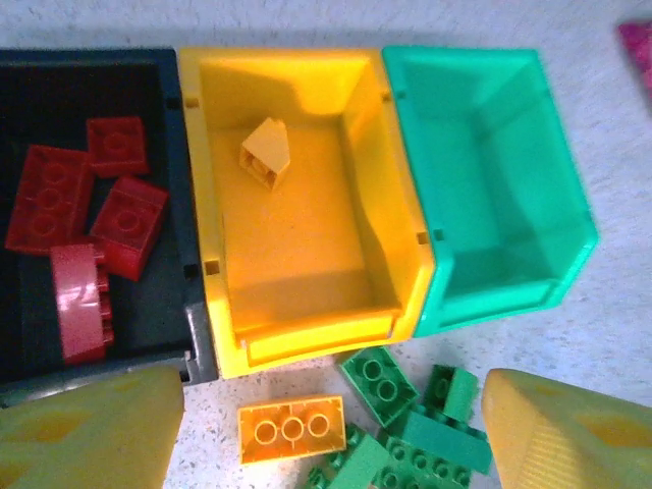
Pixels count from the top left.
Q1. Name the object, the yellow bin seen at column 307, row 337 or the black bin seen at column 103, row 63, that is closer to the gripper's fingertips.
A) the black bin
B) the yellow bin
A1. B

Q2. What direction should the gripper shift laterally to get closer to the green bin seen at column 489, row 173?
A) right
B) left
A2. A

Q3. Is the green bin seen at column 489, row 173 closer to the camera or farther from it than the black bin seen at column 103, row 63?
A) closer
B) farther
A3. B

